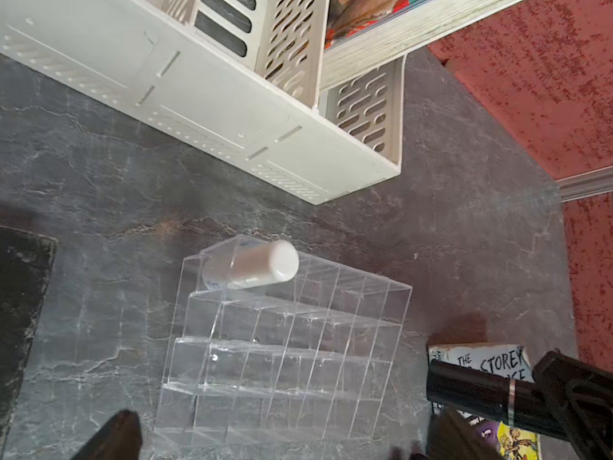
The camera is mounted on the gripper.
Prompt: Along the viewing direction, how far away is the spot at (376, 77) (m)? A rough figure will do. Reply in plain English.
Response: Looking through the camera, the spot at (376, 77) is about 0.32 metres away.

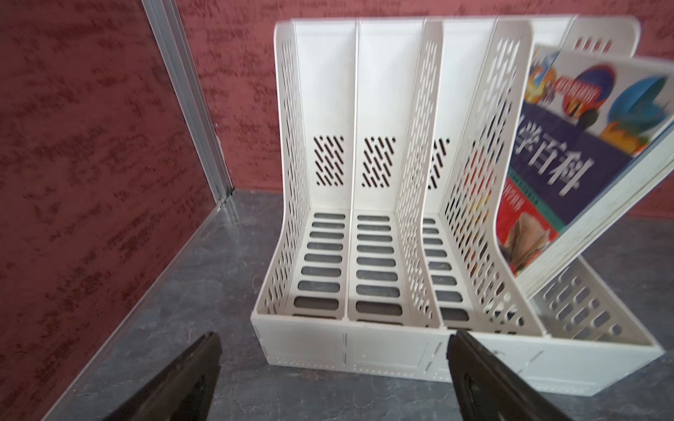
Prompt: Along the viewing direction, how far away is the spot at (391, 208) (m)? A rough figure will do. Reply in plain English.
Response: Looking through the camera, the spot at (391, 208) is about 0.43 metres away.

